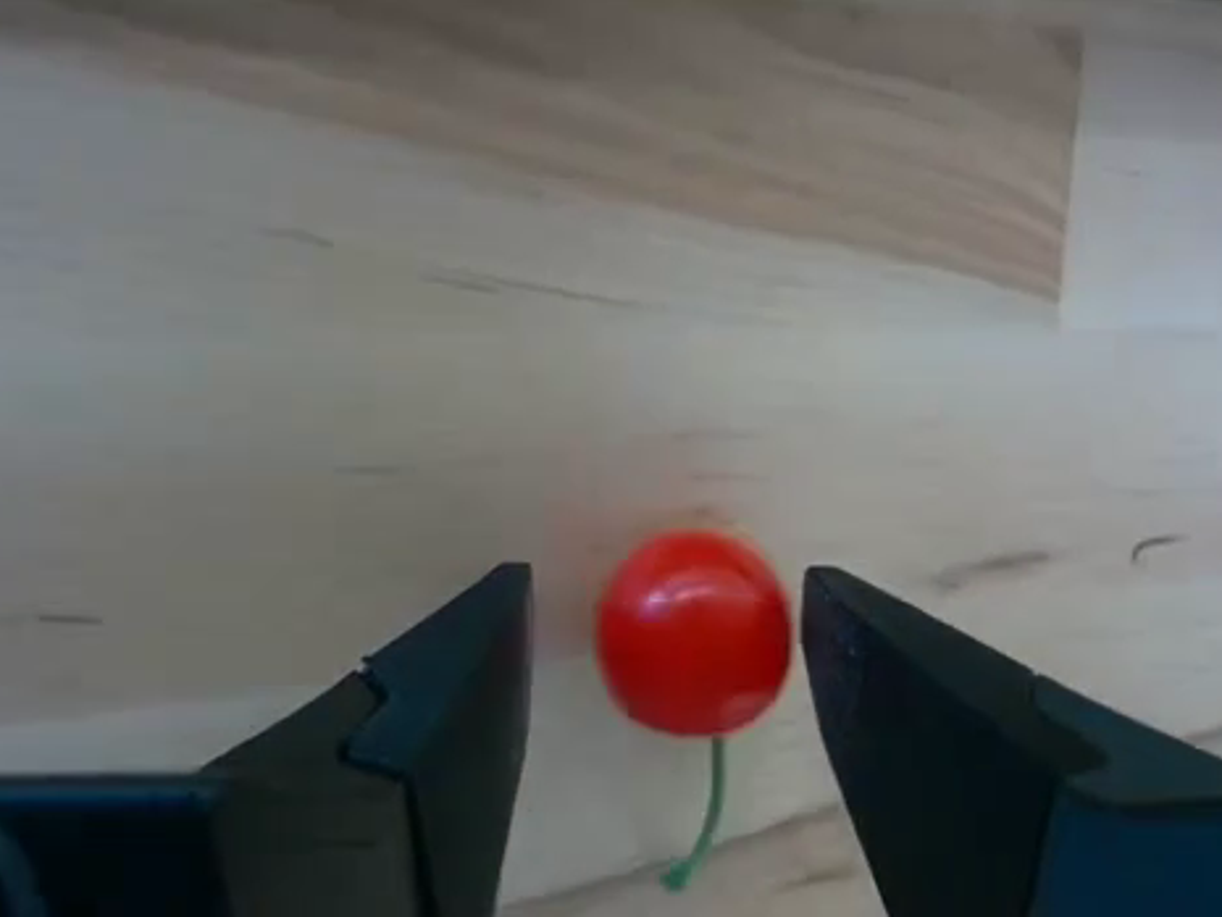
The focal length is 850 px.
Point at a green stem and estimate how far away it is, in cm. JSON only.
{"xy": [676, 878], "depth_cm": 13.6}
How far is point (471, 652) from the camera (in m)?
0.078
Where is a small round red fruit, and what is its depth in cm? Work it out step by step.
Position in the image: (695, 613)
Edges: (693, 532), (693, 734)
Size in pixels = 734 - 532 = 202 px
Real size ~ 2.8 cm
Depth = focal length * real size / size in pixels = 850 * 2.8 / 202 = 11.8 cm
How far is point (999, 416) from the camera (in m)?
0.146
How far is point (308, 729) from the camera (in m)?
0.064
